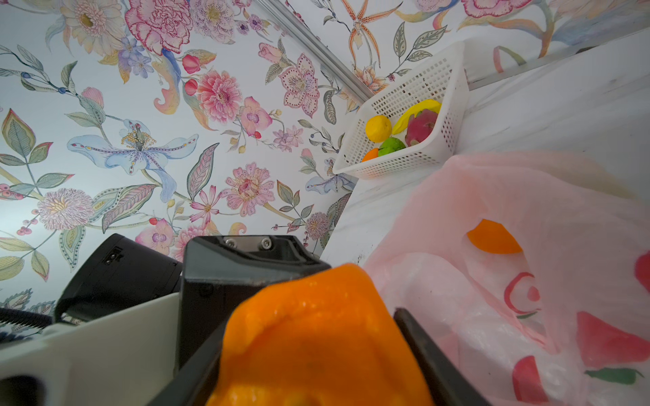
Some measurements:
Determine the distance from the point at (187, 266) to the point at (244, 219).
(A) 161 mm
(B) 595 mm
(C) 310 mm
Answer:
(B) 595 mm
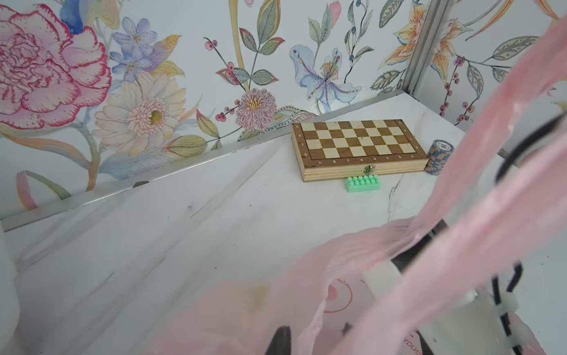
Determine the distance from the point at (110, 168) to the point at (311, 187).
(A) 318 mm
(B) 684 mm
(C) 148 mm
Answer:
(A) 318 mm
